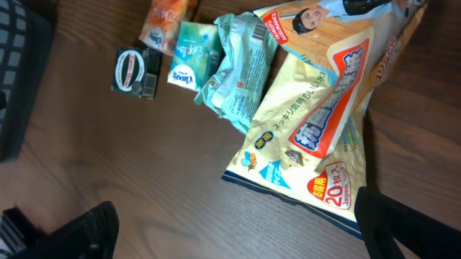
Gripper vs the green packet at 138,64 in the camera picture: move up or move down to point straight at it?
Options: down | up
=> up
What would it take, sideways and vertically, for the arm to point at the snack bag at 168,11?
Options: 71 millimeters to the left; 83 millimeters down | 71 millimeters to the left; 83 millimeters up | 71 millimeters to the right; 83 millimeters down | 71 millimeters to the right; 83 millimeters up
=> 71 millimeters to the left; 83 millimeters up
How far in the gripper's pointing direction does the snack bag at 168,11 lie beyond the fingertips?
Options: 425 millimeters | 232 millimeters | 126 millimeters | 69 millimeters
=> 232 millimeters
how far is the green packet at 138,64 in front of gripper along the direction its pointing
Options: 142 millimeters | 238 millimeters | 85 millimeters | 51 millimeters
=> 238 millimeters
How far do the fingertips need to slide left or right to match up with the green packet at 138,64?
Options: 118 millimeters to the left | 118 millimeters to the right
=> 118 millimeters to the left
